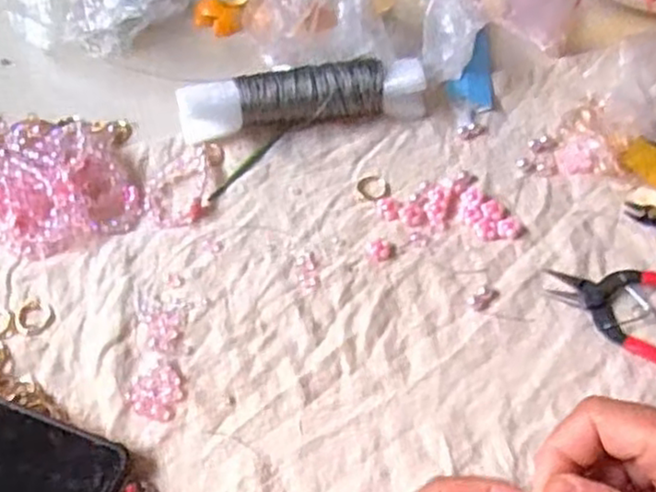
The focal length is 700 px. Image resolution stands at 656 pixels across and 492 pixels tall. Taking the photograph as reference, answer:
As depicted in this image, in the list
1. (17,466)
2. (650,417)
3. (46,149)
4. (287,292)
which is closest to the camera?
(650,417)

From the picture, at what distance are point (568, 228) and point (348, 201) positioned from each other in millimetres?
149

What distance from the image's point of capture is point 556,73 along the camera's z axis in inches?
21.65

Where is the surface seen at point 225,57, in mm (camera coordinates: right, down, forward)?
(-100, -183, 684)

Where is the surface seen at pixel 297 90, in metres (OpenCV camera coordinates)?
(-0.022, -0.111, 0.504)

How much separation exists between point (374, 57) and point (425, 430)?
0.939 feet

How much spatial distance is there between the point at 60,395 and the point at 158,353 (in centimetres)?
6.3

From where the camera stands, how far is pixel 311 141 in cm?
52.4

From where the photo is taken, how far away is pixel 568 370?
41.3 centimetres

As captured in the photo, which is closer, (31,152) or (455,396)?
(455,396)

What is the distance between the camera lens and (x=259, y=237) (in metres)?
0.481

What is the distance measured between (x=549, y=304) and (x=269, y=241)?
186 mm

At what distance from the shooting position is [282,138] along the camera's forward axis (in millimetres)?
526

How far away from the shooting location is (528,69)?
1.824 ft

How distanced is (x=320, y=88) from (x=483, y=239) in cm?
15.8

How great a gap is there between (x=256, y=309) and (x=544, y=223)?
0.655ft

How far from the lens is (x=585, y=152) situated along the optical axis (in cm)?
49.5

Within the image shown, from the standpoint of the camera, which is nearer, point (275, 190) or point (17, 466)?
point (17, 466)

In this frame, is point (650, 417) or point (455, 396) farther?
point (455, 396)

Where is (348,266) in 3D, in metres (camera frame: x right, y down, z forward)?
(0.014, 0.014, 0.462)

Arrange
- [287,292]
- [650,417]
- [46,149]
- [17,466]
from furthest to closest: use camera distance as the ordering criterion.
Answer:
1. [46,149]
2. [287,292]
3. [17,466]
4. [650,417]

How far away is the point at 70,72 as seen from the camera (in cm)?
59.6

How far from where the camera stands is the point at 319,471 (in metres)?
0.390
